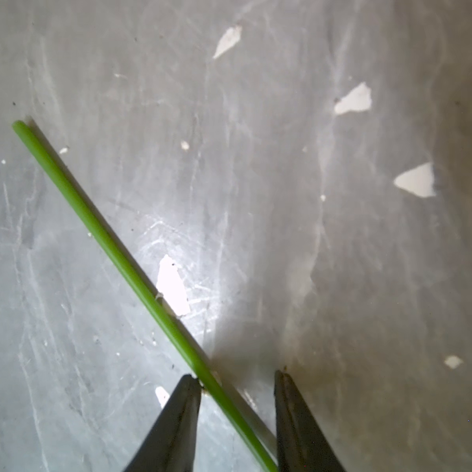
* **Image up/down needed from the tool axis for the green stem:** up
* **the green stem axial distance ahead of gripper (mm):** 14
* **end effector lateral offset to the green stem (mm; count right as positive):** -26
